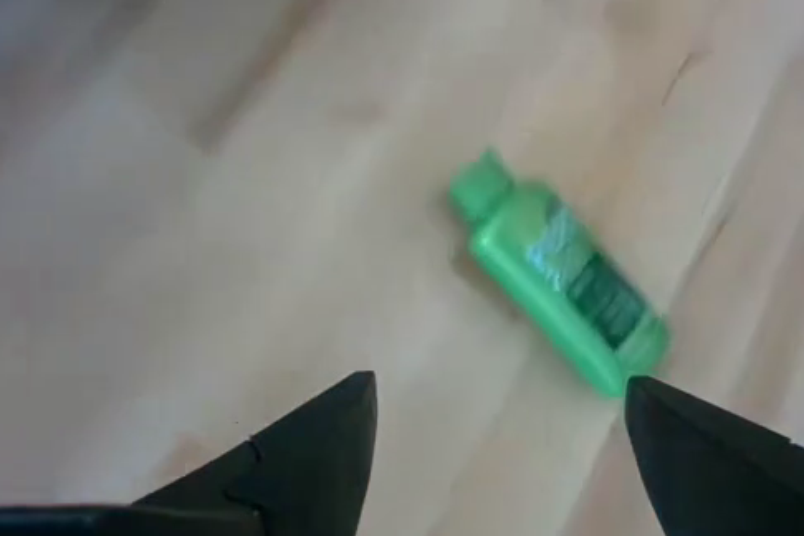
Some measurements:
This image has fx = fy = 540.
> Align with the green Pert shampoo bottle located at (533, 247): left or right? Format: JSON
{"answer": "right"}
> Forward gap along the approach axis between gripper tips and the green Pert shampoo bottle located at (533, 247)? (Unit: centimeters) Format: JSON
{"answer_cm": 8.3}
